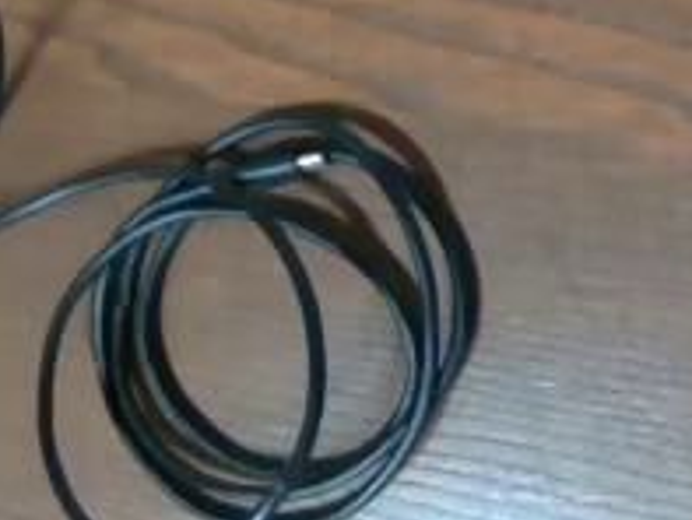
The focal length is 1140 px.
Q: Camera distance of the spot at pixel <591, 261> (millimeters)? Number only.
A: 293
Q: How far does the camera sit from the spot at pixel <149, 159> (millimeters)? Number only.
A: 346
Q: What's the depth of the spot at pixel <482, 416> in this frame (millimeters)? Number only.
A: 305
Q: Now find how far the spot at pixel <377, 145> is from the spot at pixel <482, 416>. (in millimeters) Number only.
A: 80
